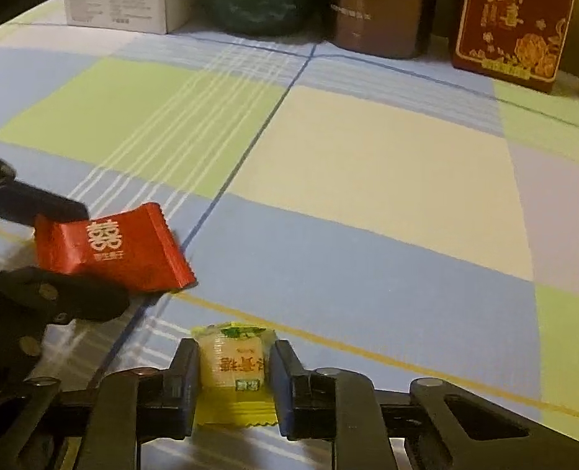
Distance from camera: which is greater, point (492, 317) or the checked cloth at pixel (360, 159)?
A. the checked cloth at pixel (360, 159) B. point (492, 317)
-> A
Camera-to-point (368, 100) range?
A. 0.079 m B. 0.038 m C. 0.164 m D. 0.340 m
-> D
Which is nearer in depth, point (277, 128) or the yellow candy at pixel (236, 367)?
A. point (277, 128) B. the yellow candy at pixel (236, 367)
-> B
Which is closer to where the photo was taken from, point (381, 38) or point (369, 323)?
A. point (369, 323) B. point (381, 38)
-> A
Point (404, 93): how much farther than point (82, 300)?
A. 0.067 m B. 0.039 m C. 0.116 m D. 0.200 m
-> D
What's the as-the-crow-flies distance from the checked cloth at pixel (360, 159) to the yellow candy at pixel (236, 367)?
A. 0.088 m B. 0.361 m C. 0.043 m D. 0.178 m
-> D
